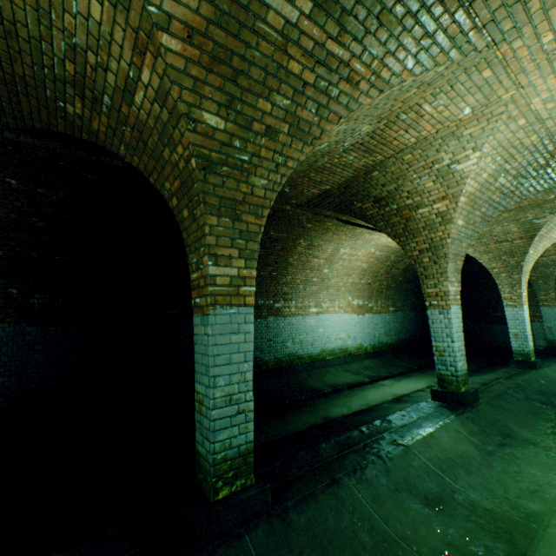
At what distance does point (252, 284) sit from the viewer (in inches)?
112

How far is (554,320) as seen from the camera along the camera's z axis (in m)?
11.1

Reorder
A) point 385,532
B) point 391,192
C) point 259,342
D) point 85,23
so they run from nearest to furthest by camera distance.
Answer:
point 85,23
point 385,532
point 391,192
point 259,342

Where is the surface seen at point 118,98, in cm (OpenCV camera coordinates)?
(-150, -169, 262)

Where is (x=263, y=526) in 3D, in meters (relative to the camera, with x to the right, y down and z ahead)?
(-0.12, 2.12, 2.37)

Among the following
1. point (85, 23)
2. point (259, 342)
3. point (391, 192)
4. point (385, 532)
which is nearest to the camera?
point (85, 23)

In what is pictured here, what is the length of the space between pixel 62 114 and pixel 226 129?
221cm

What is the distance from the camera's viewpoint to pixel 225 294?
2658 millimetres

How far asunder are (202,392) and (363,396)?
6.39m

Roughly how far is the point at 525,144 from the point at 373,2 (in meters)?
3.76

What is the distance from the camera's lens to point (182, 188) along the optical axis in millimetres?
2764

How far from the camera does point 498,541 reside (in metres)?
2.54

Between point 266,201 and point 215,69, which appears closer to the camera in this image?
point 215,69

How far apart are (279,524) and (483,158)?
18.1 feet

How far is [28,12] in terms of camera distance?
7.35 ft

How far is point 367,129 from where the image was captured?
3953 millimetres

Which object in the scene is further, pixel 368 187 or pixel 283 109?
pixel 368 187

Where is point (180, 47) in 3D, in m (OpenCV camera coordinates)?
(-0.71, -1.68, 2.03)

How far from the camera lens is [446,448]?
3.88 m

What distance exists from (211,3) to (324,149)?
2584 millimetres

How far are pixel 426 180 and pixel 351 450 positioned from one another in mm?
4521

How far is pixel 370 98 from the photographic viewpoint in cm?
292

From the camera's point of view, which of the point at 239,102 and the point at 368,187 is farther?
the point at 368,187
